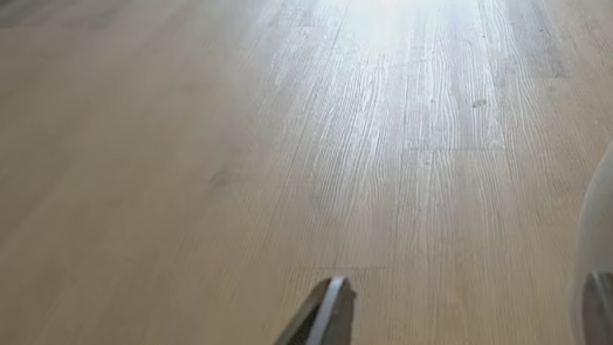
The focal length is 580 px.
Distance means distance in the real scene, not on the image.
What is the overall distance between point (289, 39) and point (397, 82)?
0.369 meters

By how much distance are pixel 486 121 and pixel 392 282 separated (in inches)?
17.27

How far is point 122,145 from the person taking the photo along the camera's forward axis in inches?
44.48

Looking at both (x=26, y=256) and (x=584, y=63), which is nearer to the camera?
(x=26, y=256)

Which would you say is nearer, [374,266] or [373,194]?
[374,266]

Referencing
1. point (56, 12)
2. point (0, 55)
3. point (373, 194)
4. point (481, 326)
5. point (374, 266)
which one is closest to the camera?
point (481, 326)

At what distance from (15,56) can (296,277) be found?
1.083 meters

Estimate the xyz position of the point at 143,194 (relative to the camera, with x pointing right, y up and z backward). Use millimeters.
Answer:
(-243, -37, -990)

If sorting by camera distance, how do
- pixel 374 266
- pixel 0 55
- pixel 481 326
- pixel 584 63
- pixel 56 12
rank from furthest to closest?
1. pixel 56 12
2. pixel 0 55
3. pixel 584 63
4. pixel 374 266
5. pixel 481 326

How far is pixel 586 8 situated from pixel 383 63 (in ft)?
2.060

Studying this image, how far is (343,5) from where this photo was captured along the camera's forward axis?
1.651 meters

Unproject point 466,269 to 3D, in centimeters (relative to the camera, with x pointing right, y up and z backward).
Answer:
(20.4, -12.7, -72.7)

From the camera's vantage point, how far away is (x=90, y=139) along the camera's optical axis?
1.159 meters

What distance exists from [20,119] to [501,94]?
36.28 inches

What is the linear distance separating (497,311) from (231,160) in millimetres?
542

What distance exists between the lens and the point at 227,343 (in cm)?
70.1

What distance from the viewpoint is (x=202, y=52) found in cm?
145.8

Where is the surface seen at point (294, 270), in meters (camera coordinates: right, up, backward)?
(-0.014, -0.130, -0.785)

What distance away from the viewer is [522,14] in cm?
146.5

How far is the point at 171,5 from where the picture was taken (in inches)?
69.35

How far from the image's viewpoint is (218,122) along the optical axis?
3.796 feet

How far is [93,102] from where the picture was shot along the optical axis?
1295mm

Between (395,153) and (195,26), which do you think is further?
(195,26)
